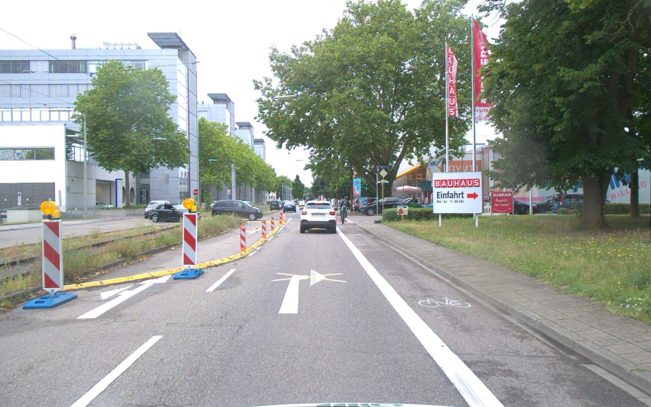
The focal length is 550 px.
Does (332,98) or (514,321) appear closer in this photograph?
(514,321)

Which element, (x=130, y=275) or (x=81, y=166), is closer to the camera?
(x=130, y=275)

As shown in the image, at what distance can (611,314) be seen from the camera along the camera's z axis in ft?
22.1

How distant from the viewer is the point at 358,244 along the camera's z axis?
19492 mm

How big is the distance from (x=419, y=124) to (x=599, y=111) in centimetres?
3095

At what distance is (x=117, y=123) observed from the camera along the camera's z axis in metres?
62.9

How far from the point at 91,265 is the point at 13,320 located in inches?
169

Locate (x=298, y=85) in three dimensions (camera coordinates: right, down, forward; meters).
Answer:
(-3.09, -10.43, 52.31)

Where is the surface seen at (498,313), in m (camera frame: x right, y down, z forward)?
(2.31, 1.50, 7.57)

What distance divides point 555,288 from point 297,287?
4309 millimetres

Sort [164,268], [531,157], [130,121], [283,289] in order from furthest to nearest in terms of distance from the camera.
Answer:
[130,121], [531,157], [164,268], [283,289]

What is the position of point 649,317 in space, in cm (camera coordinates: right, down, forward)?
(369, 129, 634)

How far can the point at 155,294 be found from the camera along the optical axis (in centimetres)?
940

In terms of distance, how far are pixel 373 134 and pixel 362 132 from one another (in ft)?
6.12

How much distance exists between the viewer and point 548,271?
32.1 ft

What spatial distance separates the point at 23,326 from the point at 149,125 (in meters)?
62.4

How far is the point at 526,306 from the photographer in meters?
7.67

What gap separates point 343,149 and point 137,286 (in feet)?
133

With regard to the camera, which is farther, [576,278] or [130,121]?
[130,121]

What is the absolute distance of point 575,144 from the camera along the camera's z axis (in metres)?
21.7

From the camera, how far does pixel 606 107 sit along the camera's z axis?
21085 millimetres

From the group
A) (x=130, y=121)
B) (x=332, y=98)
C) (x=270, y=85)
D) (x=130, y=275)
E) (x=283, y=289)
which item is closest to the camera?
(x=283, y=289)

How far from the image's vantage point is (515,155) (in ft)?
68.3
